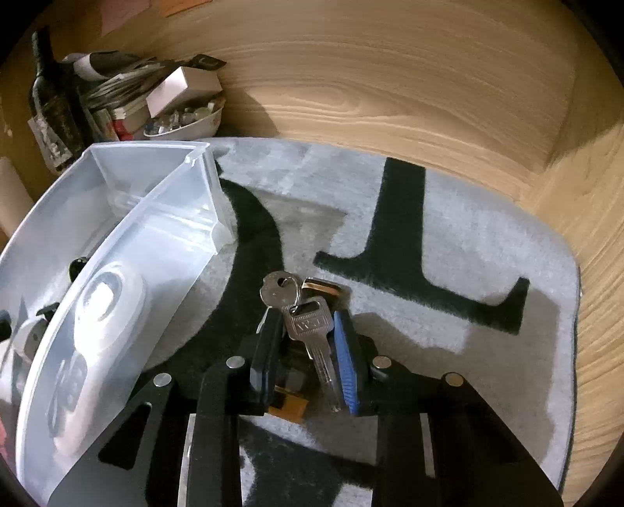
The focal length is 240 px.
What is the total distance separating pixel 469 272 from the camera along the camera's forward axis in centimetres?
14.9

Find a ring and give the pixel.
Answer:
[301,305]

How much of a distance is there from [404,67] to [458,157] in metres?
0.13

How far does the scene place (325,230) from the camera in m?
0.17

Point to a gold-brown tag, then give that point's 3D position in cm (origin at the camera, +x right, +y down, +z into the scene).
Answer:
(289, 406), at (-0.7, 7.0, 9.9)

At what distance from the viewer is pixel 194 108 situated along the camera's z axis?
226 mm

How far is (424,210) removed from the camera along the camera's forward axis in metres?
0.18

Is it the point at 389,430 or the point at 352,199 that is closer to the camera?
the point at 389,430

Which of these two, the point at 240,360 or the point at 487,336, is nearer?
the point at 240,360

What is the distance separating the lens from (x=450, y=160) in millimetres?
240

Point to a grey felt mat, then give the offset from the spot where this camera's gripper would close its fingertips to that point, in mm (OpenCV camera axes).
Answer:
[488, 250], offset (150, -44, 28)

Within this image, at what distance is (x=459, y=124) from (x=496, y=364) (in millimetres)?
246

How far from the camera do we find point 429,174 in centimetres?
20.2

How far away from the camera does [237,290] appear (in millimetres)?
145

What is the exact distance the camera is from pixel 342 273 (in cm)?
15.2

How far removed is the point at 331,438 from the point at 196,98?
0.35 metres

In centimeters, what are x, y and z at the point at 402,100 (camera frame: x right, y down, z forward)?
(10.9, -17.7, 20.9)

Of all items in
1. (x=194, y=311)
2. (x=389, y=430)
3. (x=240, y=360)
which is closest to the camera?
(x=389, y=430)

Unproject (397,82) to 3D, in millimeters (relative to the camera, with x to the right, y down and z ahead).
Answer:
(100, -191, 195)

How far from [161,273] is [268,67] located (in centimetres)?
25.8
